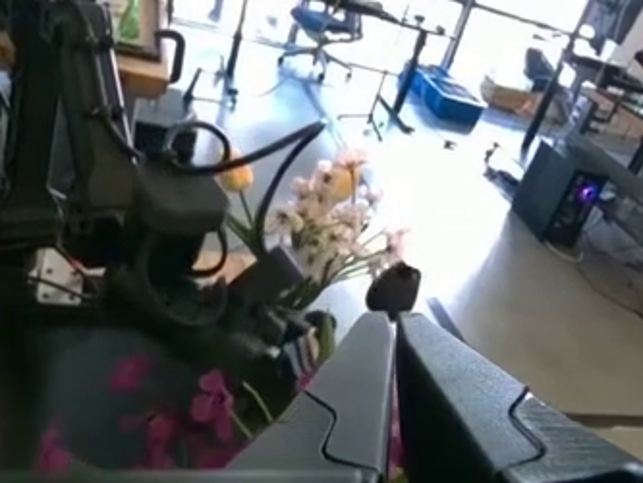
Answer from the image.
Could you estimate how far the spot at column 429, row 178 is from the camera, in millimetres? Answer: Around 4160 millimetres.
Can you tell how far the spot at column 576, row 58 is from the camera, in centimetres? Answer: Around 415.7 centimetres.
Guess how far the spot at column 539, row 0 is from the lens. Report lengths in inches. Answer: Around 201.2 inches.
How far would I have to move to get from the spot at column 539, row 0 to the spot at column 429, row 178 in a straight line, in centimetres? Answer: Around 213.7 centimetres.
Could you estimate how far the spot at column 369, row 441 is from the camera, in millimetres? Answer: Around 63 millimetres.
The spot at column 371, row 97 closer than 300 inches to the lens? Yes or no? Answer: Yes.
